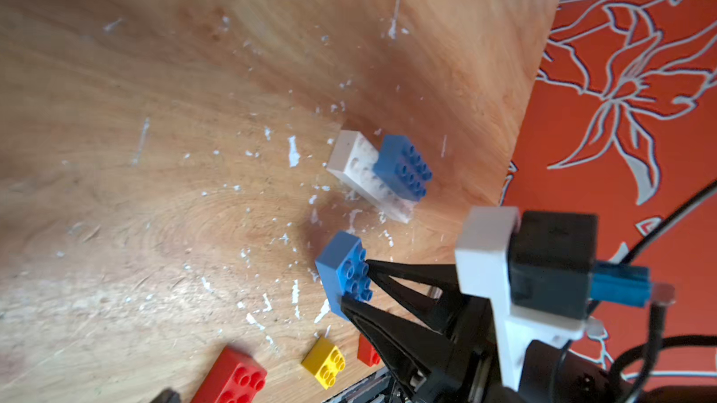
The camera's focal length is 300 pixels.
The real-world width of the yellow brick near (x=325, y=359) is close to 0.030 meters.
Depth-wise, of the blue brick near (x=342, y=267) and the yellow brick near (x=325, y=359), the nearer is the blue brick.
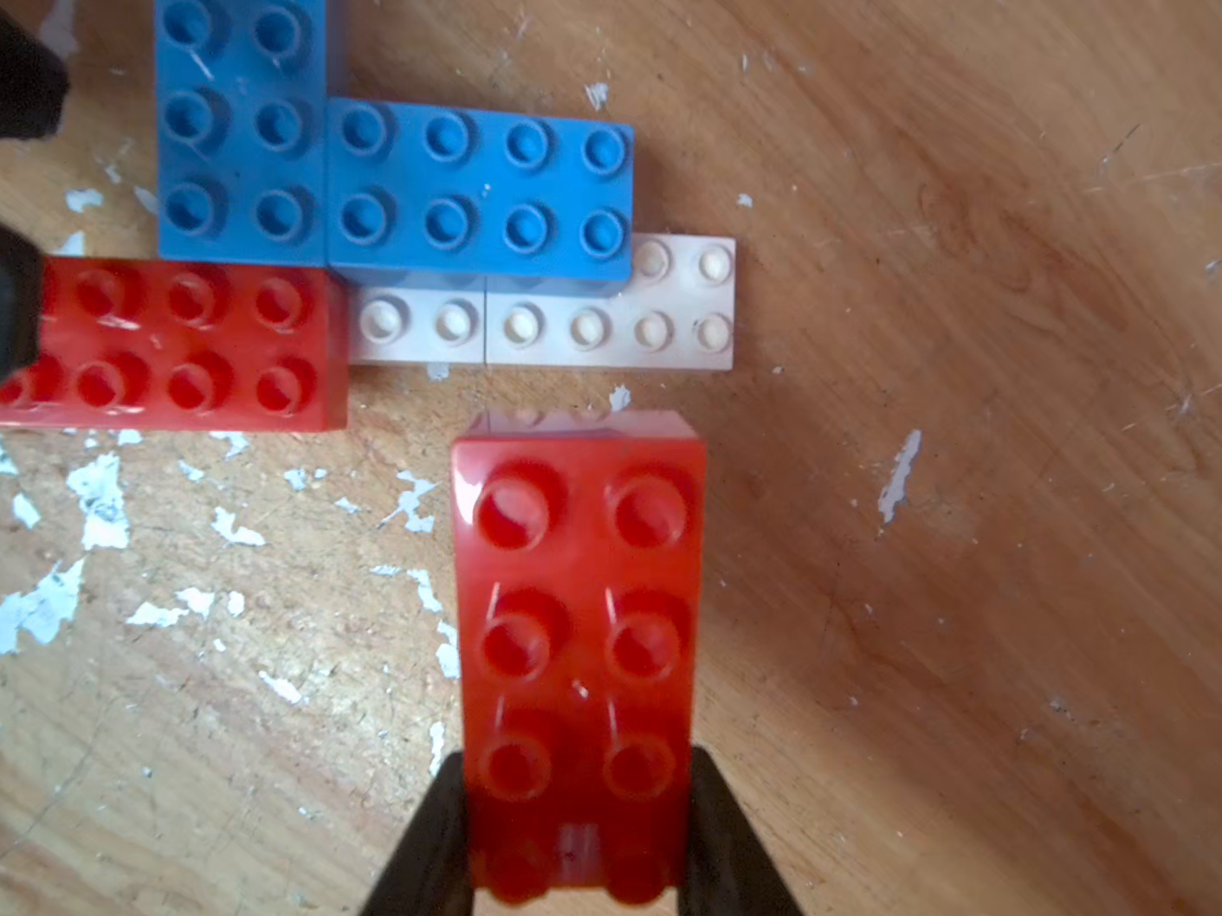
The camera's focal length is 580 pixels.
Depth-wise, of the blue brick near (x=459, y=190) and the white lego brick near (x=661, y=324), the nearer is the blue brick.
